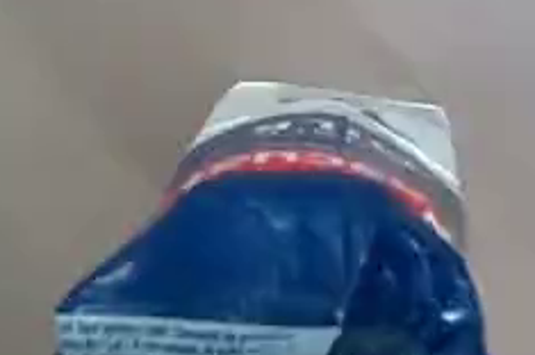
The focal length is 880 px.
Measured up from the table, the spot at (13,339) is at 0 centimeters.
